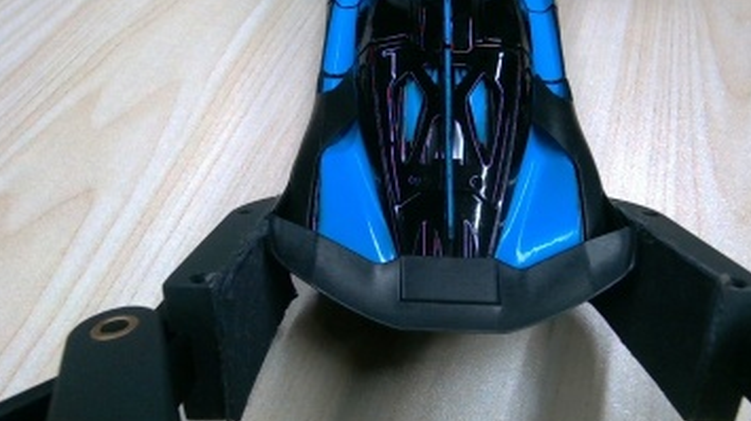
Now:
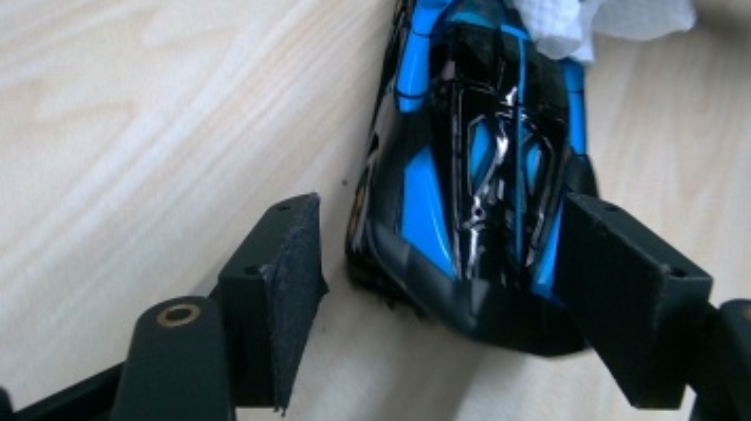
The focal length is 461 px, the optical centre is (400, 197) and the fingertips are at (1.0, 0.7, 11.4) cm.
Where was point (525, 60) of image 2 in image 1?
out of view
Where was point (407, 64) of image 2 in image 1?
[332, 42]
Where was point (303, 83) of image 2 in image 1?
[254, 115]
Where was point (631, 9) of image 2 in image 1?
out of view
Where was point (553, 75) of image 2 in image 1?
[497, 0]
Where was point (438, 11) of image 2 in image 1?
out of view
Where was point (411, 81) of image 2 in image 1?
[337, 59]
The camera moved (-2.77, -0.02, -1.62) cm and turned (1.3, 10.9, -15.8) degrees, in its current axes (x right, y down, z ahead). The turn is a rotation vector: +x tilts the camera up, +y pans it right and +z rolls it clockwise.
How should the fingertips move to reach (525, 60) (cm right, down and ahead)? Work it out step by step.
Same point in image 1: out of view, so can't triangulate
Estimated depth ≈ 11.5 cm
Right of the camera = (x − centre x) × depth / focal length = (525 − 400) × 11.5 / 461 = 3.1 cm
Down from the camera = (y − centre y) × depth / focal length = (60 − 197) × 11.5 / 461 = -3.4 cm
From the fingertips = (right, down, depth) − fingertips = (3.1, -3.4, 11.5) − (1.0, 0.7, 11.4) = (2.1, -4.1, 0.1) cm
If I closed now, would that point be between the fingertips? no
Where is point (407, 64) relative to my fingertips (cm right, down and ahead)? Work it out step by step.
Same point in image 1: (332, 42)
Lens distortion: small
Without the rotation = (332, 42) rotated by (-1.3, -10.9, 15.8) degrees = (287, 23)
Shift in x = 287 − 407 = -120 px
Pixels from centre = 287 − 400 = -113 px
Depth = (focal length × move right − pixels from centre × move ahead) / shift = (461 × (-2.77) − (-113) × (-1.62)) / (-120) = (-1276.97 − 183.06) / (-120) = -1460.03 / (-120) = 12.2 cm
Right of the camera = (x − centre x) × depth / focal length = (407 − 400) × 12.2 / 461 = 0.2 cm
Down from the camera = (y − centre y) × depth / focal length = (64 − 197) × 12.2 / 461 = -3.5 cm
From the fingertips = (right, down, depth) − fingertips = (0.2, -3.5, 12.2) − (1.0, 0.7, 11.4) = (-0.8, -4.2, 0.8) cm
If I closed now, would that point be between the fingertips? no
